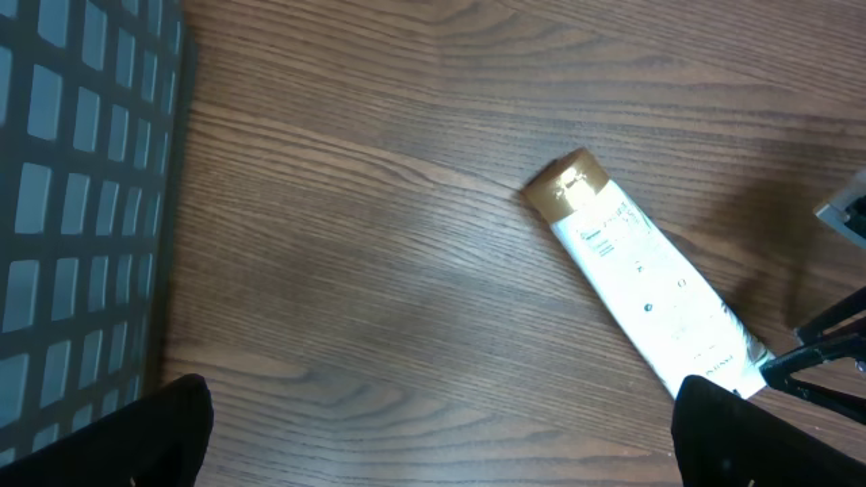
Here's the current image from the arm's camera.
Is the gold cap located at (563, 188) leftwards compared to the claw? no
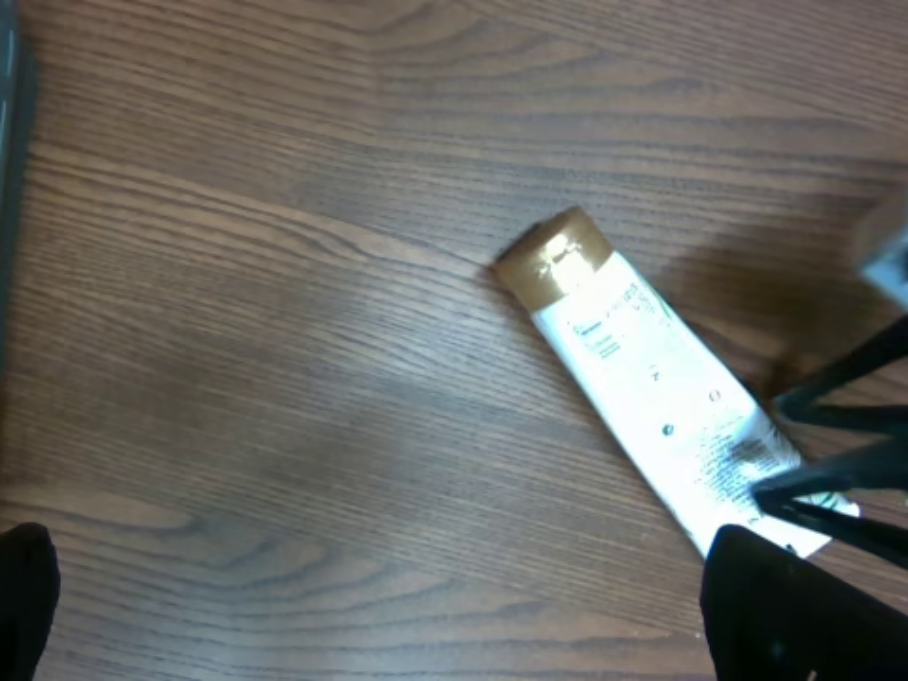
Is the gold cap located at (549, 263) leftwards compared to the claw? no
